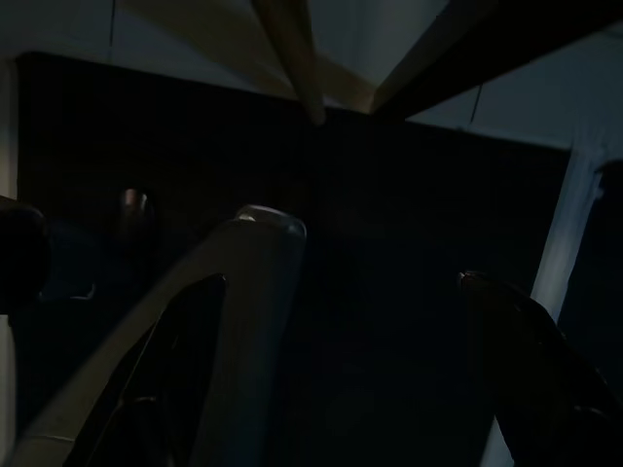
(1) Depth reading at the spot at pixel column 102, row 57?
Solution: 582 mm
(2) Depth estimate for the spot at pixel column 339, row 52, please.
Solution: 567 mm
(3) What's the additional depth of the spot at pixel column 593, row 206 compared with the spot at pixel column 497, row 296?
Solution: 533 mm
(4) Can you measure the spot at pixel column 497, row 296 to the spot at pixel column 339, row 52?
Solution: 545 mm
(5) Estimate the camera's range to the spot at pixel column 575, row 125.
Solution: 608 mm
(6) If I drew a straight line from the spot at pixel column 102, row 57 to the spot at pixel column 575, row 125, how long would it be?
Solution: 723 mm
(7) In three-dimensional space, how far apart are the spot at pixel column 535, row 267 and the spot at pixel column 593, row 206?
Solution: 129 mm
(8) i need the depth for the spot at pixel column 535, row 267
Solution: 638 mm
